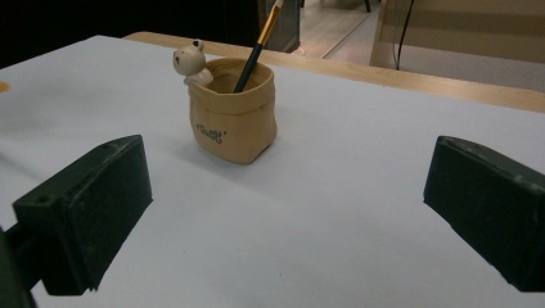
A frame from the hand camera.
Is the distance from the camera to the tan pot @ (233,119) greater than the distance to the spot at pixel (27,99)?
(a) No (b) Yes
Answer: (a) No
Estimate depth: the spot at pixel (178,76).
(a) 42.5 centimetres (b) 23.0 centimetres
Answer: (a) 42.5 centimetres
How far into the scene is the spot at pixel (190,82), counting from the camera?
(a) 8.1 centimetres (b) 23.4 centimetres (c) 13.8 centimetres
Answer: (b) 23.4 centimetres
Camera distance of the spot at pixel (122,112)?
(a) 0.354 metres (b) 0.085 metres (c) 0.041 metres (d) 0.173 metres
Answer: (a) 0.354 metres
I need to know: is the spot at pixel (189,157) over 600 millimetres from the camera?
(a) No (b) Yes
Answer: (a) No
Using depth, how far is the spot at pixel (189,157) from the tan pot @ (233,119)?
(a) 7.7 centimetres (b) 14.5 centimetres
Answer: (a) 7.7 centimetres
